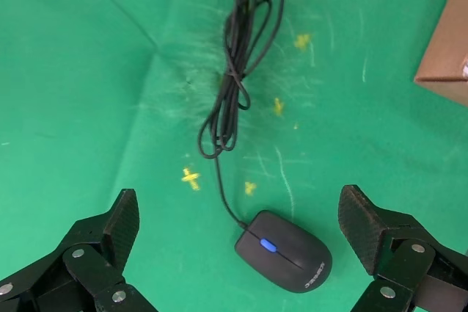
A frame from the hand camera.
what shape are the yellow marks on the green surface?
they're roughly shaped like little crosses.
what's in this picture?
a black wired computer mouse lies on a green surface with yellow marks, between two black gripper fingers, with part of a brown box-like object at the right edge.
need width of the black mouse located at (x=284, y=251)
About 5.8 centimetres.
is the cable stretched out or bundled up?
mostly bundled up
